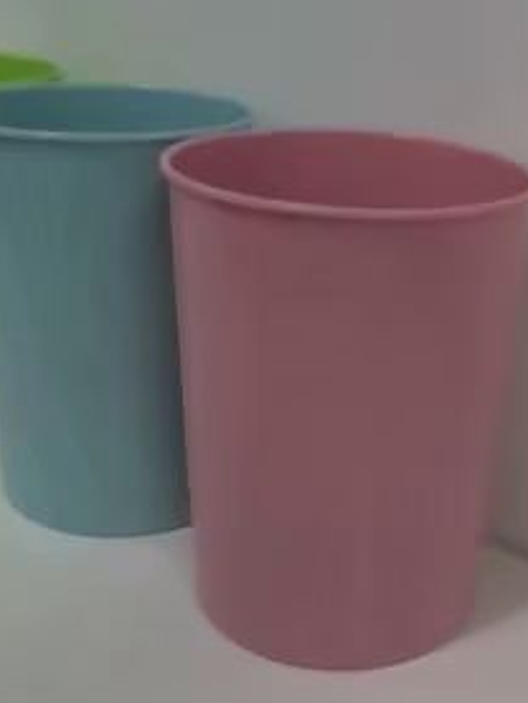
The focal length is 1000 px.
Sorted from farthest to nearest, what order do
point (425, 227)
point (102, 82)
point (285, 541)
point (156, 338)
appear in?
point (102, 82), point (156, 338), point (285, 541), point (425, 227)

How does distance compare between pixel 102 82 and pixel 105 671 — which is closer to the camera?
pixel 105 671

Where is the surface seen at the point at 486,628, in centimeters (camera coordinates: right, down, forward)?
(11.3, 14.1, 49.1)

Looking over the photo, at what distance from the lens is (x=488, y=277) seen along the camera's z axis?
40.3 cm

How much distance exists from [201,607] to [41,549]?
109 mm

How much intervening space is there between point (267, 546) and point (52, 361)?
0.525 feet

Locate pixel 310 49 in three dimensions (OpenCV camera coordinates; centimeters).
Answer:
(2.7, -16.1, 56.5)

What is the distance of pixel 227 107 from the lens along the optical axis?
0.588 m

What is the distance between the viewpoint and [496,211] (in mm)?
390

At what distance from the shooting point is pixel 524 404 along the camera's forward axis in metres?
0.529

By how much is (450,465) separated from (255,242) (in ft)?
0.432

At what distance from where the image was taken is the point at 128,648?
479 millimetres

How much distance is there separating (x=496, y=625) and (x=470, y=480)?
0.096 meters

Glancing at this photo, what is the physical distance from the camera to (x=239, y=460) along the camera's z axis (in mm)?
440

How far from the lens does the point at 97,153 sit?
481 mm

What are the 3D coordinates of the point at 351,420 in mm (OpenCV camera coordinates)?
(36, 29, 412)

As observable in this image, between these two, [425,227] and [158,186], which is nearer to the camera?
[425,227]

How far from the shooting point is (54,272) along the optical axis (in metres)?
0.508

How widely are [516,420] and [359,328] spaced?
0.179 m

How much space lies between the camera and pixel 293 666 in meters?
0.464

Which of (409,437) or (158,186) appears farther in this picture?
(158,186)

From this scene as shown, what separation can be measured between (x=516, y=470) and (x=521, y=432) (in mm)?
24

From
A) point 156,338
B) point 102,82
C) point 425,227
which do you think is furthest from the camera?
point 102,82
